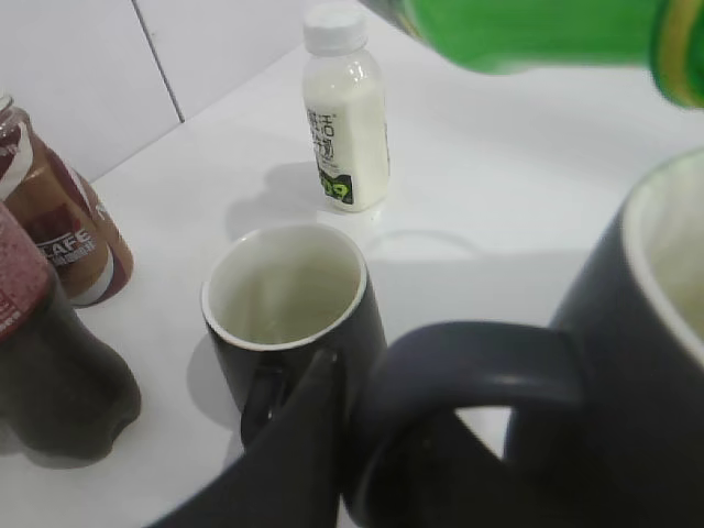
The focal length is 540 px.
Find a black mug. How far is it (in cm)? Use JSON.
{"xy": [289, 297], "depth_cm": 31.1}
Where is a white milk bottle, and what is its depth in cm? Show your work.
Location: (345, 109)
Endpoints: (306, 111), (385, 104)
Apparent size = sqrt((385 - 306)^2 + (111 - 104)^2) = 79 px
Physical size: about 5.2 cm
Distance = focal length * physical size / apparent size = 540 * 5.2 / 79 = 35.5 cm
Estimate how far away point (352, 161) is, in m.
0.369
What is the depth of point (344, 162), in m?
0.369
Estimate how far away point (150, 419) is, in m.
0.307
